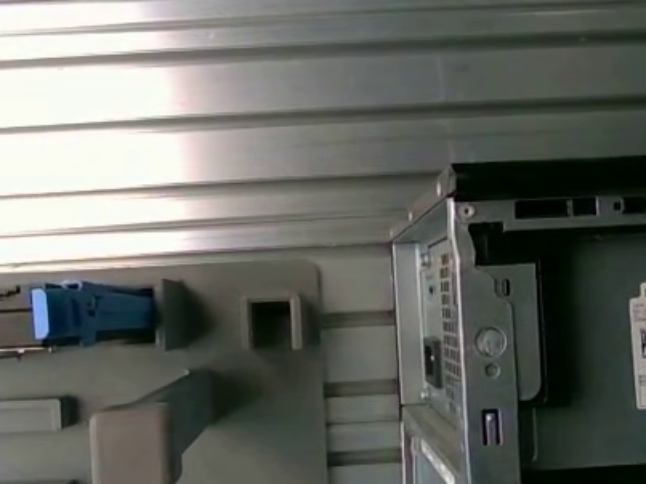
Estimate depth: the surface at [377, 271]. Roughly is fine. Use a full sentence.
The surface at [377, 271] appears at a camera distance of 14in.
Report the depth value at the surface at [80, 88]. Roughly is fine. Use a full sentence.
In camera coordinates, the surface at [80, 88] has a depth of 15in.
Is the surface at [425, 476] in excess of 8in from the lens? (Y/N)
Y
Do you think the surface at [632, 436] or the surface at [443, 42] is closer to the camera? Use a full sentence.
Weighing the surface at [632, 436] against the surface at [443, 42] for camera distance, the nearer is the surface at [632, 436].
